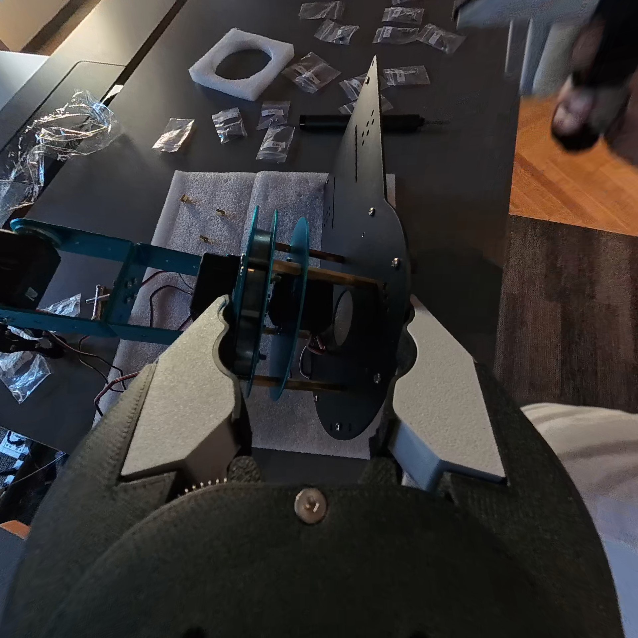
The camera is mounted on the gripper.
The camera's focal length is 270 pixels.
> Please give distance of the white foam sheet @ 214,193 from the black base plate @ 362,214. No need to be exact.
Approx. 0.24 meters.
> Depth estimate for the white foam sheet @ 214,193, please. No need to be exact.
Approx. 0.34 meters.
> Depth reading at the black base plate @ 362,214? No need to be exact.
Approx. 0.18 meters.
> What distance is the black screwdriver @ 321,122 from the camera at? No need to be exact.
Approx. 0.35 meters.
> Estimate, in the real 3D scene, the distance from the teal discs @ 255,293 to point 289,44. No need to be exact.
Approx. 0.49 meters.
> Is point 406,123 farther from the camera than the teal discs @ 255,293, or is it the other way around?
Point 406,123.
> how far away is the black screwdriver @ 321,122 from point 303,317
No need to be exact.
Approx. 0.31 meters.
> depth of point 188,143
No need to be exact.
Approx. 0.37 meters.
